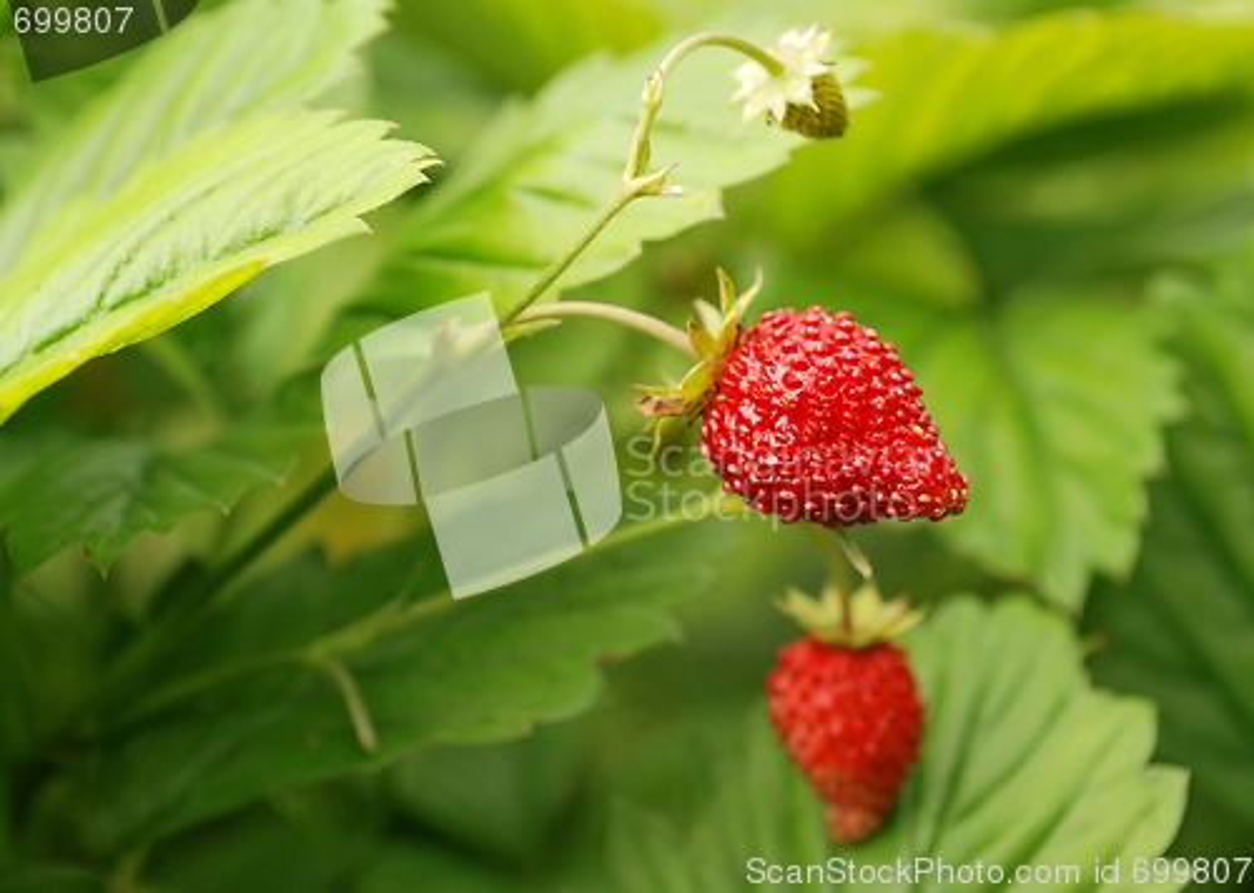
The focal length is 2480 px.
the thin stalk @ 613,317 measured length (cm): 1
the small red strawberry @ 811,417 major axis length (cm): 2
